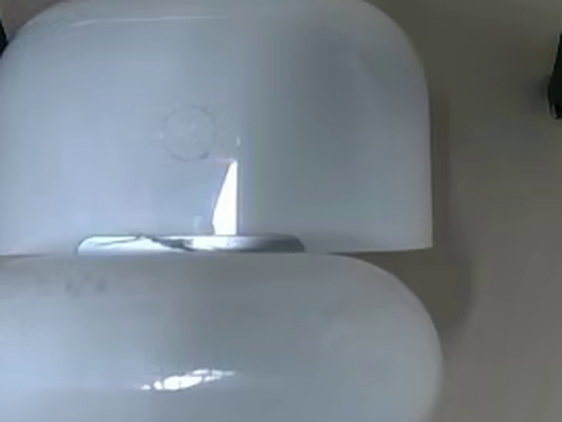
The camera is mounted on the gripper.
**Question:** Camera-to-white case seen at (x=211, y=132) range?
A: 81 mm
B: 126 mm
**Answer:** A

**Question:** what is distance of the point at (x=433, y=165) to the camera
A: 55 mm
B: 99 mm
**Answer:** B

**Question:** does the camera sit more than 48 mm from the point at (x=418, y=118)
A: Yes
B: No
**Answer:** A

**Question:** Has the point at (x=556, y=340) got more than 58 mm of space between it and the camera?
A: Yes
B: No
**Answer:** A

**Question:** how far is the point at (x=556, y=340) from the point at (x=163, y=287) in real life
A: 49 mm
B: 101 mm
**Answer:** A

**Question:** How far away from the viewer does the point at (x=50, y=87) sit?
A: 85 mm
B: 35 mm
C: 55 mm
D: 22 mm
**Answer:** A

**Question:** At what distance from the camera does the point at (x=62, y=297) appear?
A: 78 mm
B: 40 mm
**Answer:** A

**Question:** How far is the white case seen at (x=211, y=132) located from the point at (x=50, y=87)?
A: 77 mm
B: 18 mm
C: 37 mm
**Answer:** B

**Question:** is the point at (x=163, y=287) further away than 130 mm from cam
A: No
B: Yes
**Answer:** A

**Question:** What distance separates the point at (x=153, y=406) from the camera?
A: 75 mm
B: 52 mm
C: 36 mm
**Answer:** A

